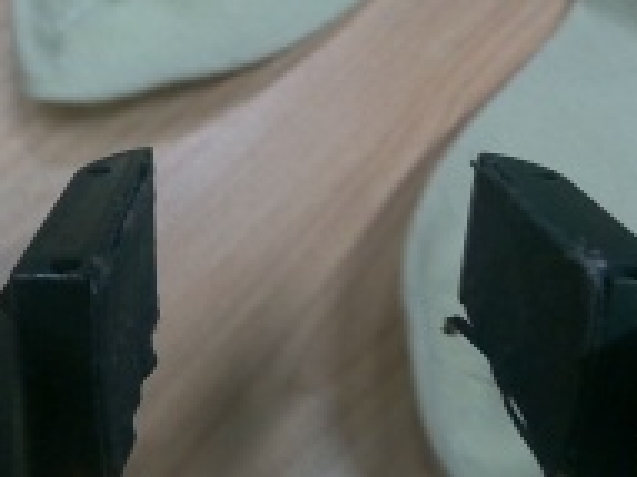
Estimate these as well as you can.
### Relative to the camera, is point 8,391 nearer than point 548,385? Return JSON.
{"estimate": true}

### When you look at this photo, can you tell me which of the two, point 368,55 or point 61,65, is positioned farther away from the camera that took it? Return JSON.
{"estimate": "point 368,55"}

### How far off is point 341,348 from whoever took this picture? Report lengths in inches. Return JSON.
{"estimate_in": 5.8}

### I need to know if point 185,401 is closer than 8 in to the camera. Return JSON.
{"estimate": true}

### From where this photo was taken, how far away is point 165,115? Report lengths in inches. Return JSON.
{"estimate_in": 6.2}

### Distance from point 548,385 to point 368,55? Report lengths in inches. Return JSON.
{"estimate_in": 4.4}

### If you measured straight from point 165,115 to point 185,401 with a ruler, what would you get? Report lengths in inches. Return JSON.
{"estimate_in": 2.5}

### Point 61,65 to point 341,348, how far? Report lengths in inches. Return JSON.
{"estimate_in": 3.3}

